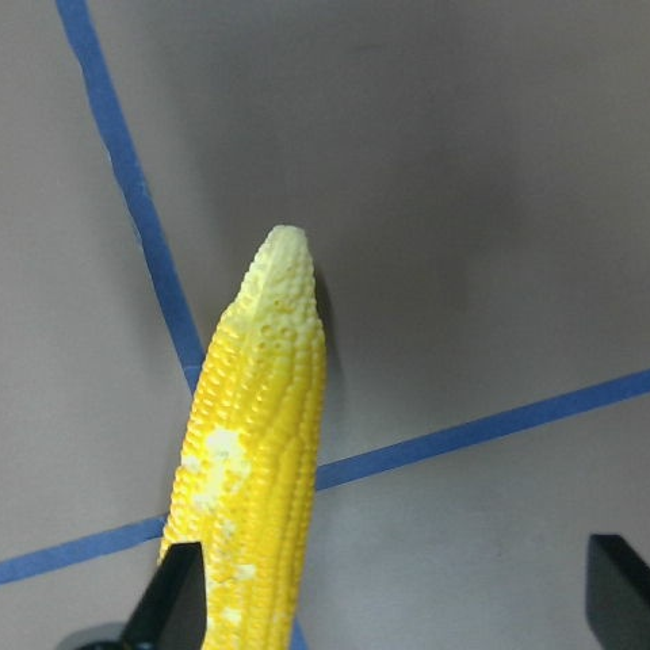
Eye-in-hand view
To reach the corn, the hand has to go left.
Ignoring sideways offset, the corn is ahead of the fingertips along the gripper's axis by 51 millimetres.
